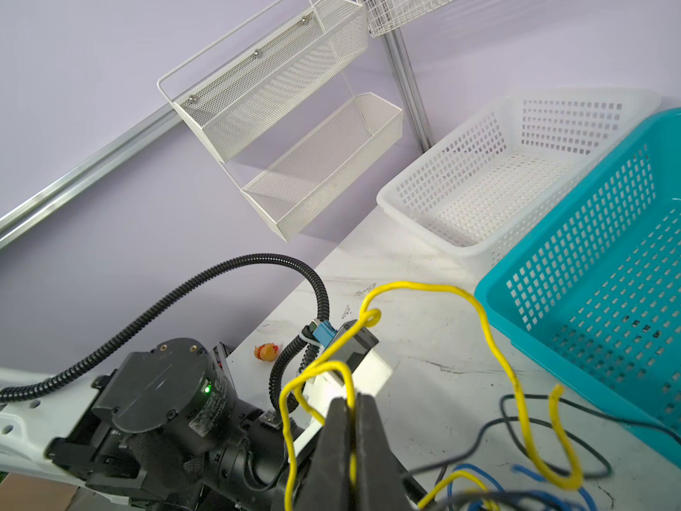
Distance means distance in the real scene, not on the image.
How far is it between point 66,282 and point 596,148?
0.818 m

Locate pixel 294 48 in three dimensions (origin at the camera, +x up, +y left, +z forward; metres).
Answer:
(0.371, 0.087, 0.541)

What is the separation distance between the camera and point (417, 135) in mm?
789

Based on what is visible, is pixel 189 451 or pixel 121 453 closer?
pixel 189 451

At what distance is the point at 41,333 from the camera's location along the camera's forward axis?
0.510 m

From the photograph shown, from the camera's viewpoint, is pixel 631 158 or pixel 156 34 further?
pixel 156 34

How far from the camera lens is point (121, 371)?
0.636 feet

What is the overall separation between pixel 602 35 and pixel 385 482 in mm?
602

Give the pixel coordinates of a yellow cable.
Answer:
(492, 341)

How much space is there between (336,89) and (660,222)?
1.903 ft

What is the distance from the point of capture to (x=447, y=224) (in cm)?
54.2

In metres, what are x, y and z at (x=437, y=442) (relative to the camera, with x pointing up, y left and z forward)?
(-0.199, -0.111, 0.330)

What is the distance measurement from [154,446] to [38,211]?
0.466 metres

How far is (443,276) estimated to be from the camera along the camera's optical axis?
475 millimetres

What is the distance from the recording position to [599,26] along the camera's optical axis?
0.389m

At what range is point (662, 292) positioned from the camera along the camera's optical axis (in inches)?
12.01

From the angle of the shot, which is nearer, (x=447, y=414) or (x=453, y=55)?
(x=447, y=414)

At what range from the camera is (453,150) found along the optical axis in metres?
0.557
